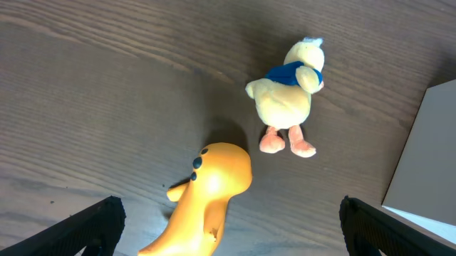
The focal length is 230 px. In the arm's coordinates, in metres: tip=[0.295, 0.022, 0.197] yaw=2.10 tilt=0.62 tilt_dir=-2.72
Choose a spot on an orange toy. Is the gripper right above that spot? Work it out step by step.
Orange toy: at (221, 177)
Where the gripper would land: (218, 183)
Error right in the image ≈ 0.004 m
Error up in the image ≈ 0.006 m
Image right, in the arm's axes = (cos(yaw), sin(yaw)) = (cos(2.10), sin(2.10)) = (-0.505, 0.863)
Image up, in the arm's axes = (-sin(yaw), cos(yaw)) = (-0.863, -0.505)
Move = error right * image right + error up * image up = 0.004 * (-0.505, 0.863) + 0.006 * (-0.863, -0.505) = (-0.007, 0.000) m
New position = tip + move = (0.295, 0.022) + (-0.007, 0.000) = (0.288, 0.022) m
Distance to move = sqrt((-0.007)^2 + 0.000^2) = 0.007 m
Lined up (within 0.02 m)? 0.007 < 0.02, so yes
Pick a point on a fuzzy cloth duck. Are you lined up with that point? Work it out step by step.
Fuzzy cloth duck: at (281, 92)
Where the gripper would land: (218, 183)
Error right in the image ≈ 0.068 m
Error up in the image ≈ 0.098 m
Image right, in the arm's axes = (cos(yaw), sin(yaw)) = (cos(2.10), sin(2.10)) = (-0.505, 0.863)
Image up, in the arm's axes = (-sin(yaw), cos(yaw)) = (-0.863, -0.505)
Move = error right * image right + error up * image up = 0.068 * (-0.505, 0.863) + 0.098 * (-0.863, -0.505) = (-0.119, 0.009) m
New position = tip + move = (0.295, 0.022) + (-0.119, 0.009) = (0.176, 0.031) m
Distance to move = sqrt((-0.119)^2 + 0.009^2) = 0.119 m
Lined up (within 0.02 m)? 0.119 >= 0.02, so no
